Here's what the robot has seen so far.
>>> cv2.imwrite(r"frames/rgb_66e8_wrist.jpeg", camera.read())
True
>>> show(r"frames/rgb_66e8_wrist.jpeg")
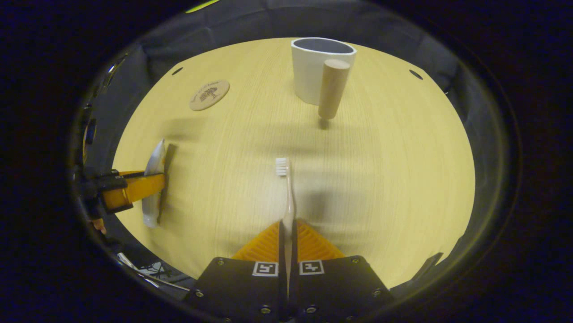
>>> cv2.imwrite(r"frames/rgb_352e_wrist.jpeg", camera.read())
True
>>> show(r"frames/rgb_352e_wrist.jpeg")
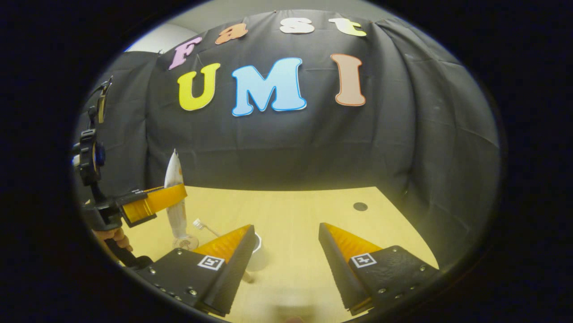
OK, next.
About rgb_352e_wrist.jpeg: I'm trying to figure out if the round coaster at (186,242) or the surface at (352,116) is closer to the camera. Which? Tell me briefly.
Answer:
The round coaster at (186,242) is closer.
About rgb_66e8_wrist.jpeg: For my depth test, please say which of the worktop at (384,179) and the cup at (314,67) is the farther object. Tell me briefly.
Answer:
It's the worktop.
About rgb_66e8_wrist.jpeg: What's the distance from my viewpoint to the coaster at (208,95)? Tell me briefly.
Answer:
About 23.7 centimeters.
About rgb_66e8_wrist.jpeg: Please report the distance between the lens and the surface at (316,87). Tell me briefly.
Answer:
Its depth is about 16.6 centimeters.
